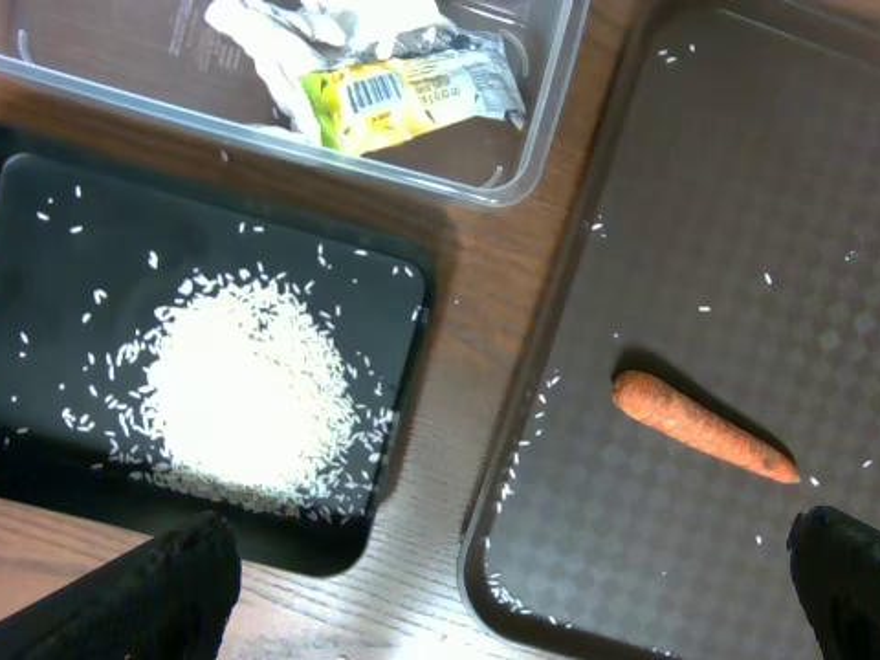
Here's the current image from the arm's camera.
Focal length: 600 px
**To spot the carrot near the end of an edge-to-edge sweep of the photo, should the sweep begin at the left or right edge?**
left

**From the camera's view, if a tape measure were pulled out from the gripper to reach the carrot, which way would it extend, right or left?**
right

